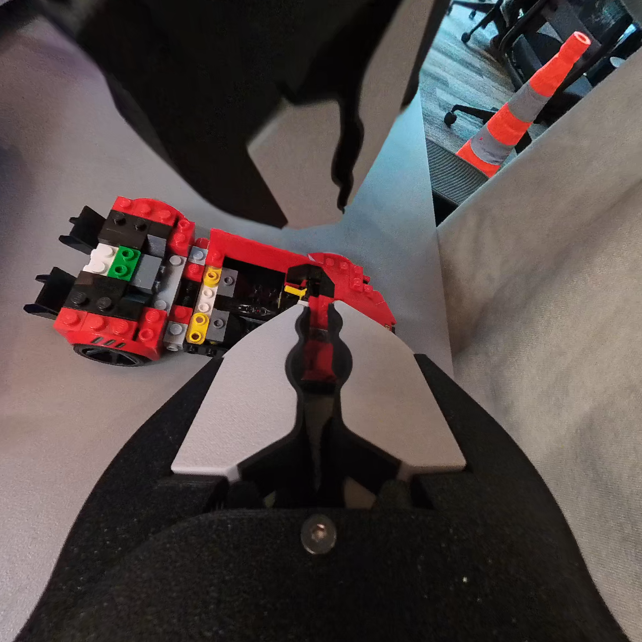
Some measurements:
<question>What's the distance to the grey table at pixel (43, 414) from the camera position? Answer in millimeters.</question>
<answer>111 mm or so.</answer>
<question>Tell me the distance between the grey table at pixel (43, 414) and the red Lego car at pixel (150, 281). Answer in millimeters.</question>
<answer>Straight line: 64 mm.</answer>
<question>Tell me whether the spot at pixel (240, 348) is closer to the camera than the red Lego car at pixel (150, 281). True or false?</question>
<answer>true</answer>
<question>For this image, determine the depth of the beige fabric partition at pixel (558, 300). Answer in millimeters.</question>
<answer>Depth: 186 mm.</answer>
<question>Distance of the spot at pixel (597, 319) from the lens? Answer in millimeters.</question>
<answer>Around 168 mm.</answer>
